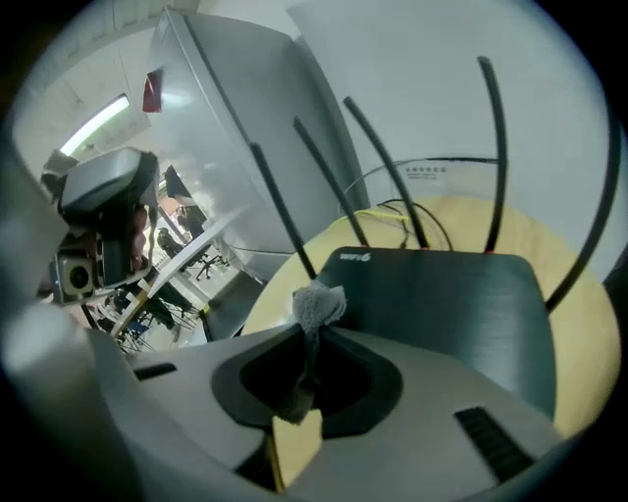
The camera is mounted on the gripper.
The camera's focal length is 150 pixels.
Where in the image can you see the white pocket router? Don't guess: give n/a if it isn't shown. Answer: n/a
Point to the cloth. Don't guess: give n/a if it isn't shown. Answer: column 319, row 306
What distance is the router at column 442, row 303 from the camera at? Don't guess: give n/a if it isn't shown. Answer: 0.104 m
